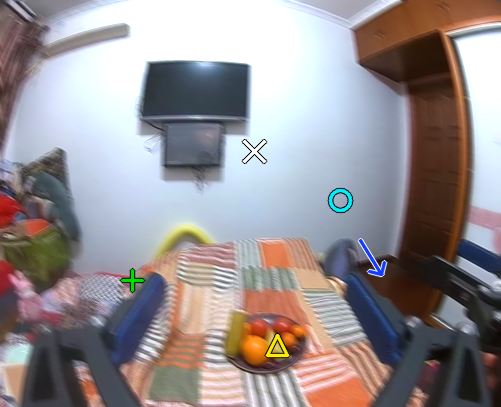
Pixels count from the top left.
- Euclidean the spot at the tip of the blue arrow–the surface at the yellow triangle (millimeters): 1994
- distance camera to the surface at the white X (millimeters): 1539
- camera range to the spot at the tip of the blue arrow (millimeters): 1871
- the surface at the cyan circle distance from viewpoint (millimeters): 1792
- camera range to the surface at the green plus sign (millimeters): 837
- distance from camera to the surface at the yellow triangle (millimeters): 395
